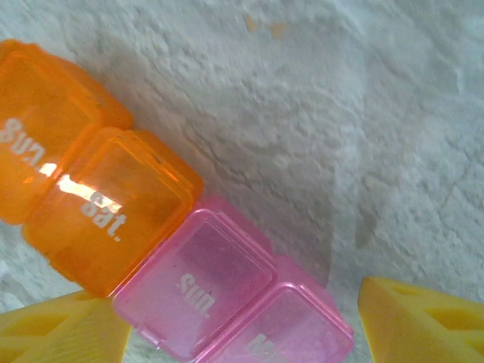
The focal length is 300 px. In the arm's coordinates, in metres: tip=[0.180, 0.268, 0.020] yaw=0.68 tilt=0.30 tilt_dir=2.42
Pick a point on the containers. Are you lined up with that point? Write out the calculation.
Containers: pixel (189, 257)
Going straight down, the gripper lands at: (246, 293)
Error right in the picture ≈ -0.013 m
Error up in the picture ≈ 0.019 m
Picture right, in the arm's axes = (cos(yaw), sin(yaw)) = (cos(0.68), sin(0.68)) = (0.778, 0.629)
Picture up, in the arm's axes = (-sin(yaw), cos(yaw)) = (-0.629, 0.778)
Move = error right × picture right + error up × picture up = -0.013 × (0.778, 0.629) + 0.019 × (-0.629, 0.778) = (-0.022, 0.007) m
Goal = tip + move = (0.180, 0.268) + (-0.022, 0.007) = (0.158, 0.275) m
Distance to move = √((-0.022)² + 0.007²) = 0.023 m
Lined up (within 0.02 m)? 0.023 ≥ 0.02, so no
